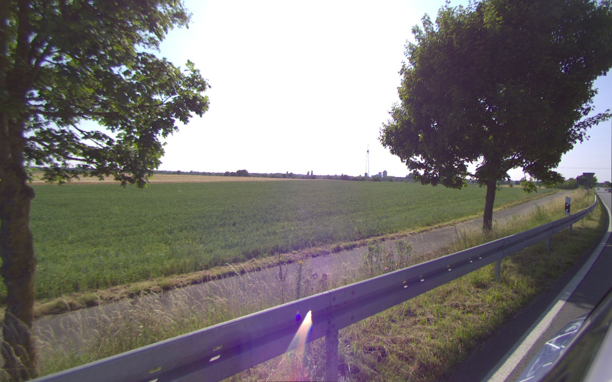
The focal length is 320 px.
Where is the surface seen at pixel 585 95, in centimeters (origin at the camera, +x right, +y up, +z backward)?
(968, 301, -1080)

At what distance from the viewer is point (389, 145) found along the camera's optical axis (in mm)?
15531

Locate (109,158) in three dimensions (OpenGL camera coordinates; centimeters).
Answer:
(-245, 35, -402)

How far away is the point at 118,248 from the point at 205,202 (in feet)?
65.6

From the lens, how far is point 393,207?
3075 cm

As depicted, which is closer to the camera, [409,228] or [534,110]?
[534,110]

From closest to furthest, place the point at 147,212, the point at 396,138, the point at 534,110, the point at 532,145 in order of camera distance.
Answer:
the point at 534,110, the point at 532,145, the point at 396,138, the point at 147,212

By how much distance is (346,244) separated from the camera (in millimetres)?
14631

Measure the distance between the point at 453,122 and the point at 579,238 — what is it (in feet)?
16.0

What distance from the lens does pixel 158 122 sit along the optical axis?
12.3ft

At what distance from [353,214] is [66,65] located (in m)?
24.0

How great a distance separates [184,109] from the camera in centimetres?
390

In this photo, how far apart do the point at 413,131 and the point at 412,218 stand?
35.0 ft

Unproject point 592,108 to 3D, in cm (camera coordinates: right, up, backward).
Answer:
(1078, 284, -1175)

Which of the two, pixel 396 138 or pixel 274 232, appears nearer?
pixel 396 138

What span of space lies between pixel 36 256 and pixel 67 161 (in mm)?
9320

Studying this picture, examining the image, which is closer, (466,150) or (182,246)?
(466,150)

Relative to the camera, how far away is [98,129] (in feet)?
11.9

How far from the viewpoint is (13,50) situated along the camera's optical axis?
96.9 inches

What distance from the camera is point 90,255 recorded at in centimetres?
1157

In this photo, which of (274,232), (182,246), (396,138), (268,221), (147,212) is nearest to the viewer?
(182,246)

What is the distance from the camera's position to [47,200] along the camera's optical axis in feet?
97.3

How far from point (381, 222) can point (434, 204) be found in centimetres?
1750
